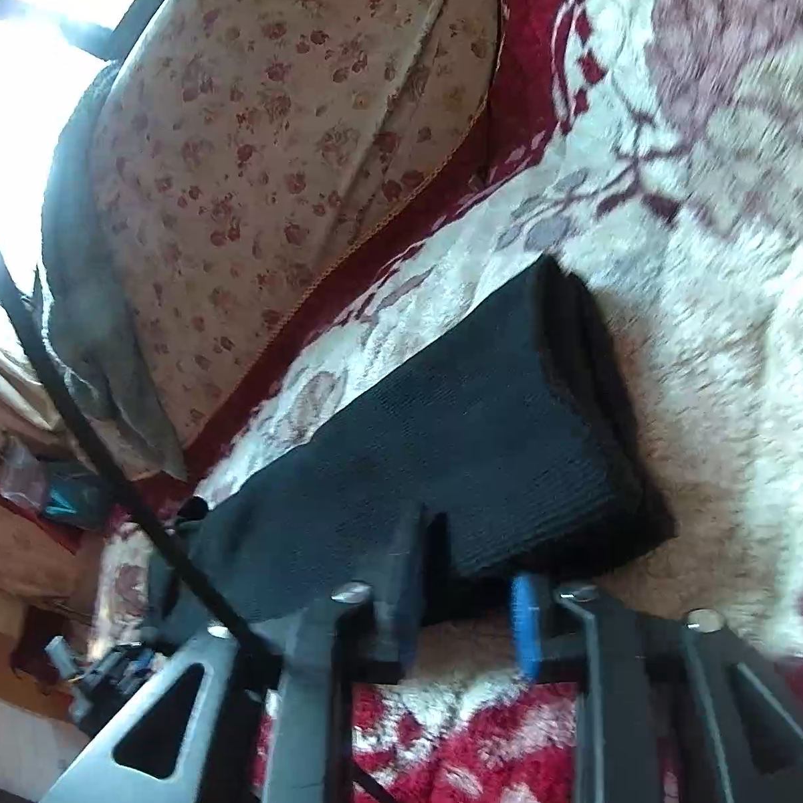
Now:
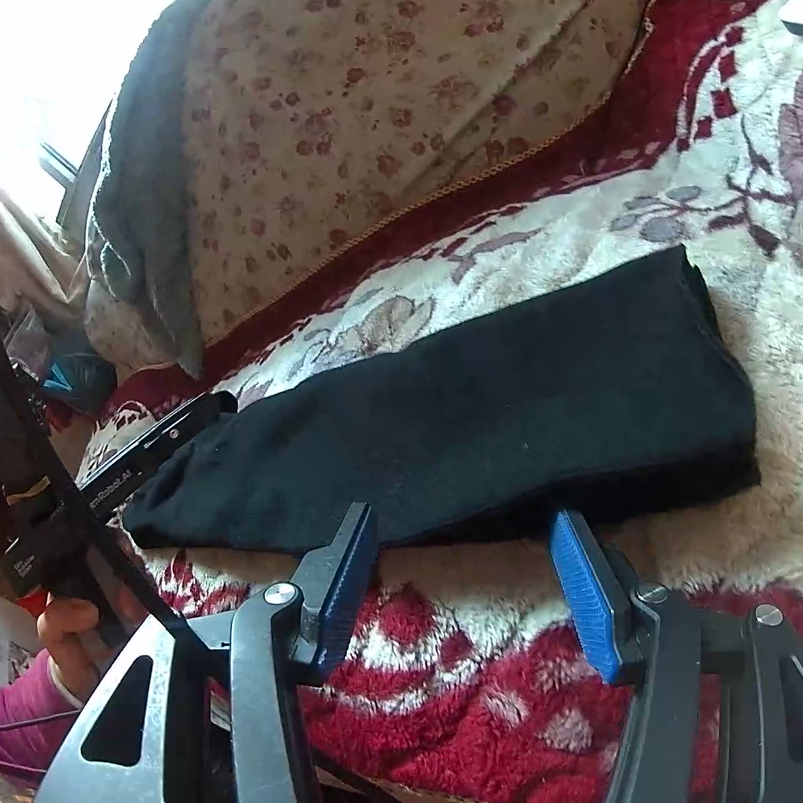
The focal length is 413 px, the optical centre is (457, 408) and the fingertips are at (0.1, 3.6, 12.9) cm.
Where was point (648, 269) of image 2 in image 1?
[504, 299]
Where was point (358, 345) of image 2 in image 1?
[289, 434]
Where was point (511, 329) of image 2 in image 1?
[391, 397]
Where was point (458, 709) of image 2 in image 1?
[426, 783]
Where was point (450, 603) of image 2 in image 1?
[394, 687]
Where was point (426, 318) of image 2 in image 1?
[340, 394]
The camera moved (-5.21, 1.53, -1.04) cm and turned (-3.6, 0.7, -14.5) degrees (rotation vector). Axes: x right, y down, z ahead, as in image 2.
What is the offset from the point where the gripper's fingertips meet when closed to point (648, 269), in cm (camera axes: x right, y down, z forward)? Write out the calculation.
In image 1: (504, 299)
Lens distortion: too large to triangulate
Depth ≈ 15.2 cm
Right of the camera ≈ 8.0 cm
Down from the camera ≈ -5.8 cm
From the fingertips = (right, down, depth) - fingertips = (8.0, -5.8, 15.2) - (0.1, 3.6, 12.9) = (7.9, -9.4, 2.3) cm
Between the fingers? no
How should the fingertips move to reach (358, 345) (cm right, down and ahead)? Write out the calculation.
In image 1: (289, 434)
Lens distortion: too large to triangulate
Depth ≈ 29.4 cm
Right of the camera ≈ -7.3 cm
Down from the camera ≈ -4.7 cm
From the fingertips = (right, down, depth) - fingertips = (-7.3, -4.7, 29.4) - (0.1, 3.6, 12.9) = (-7.4, -8.3, 16.5) cm
Between the fingers? no
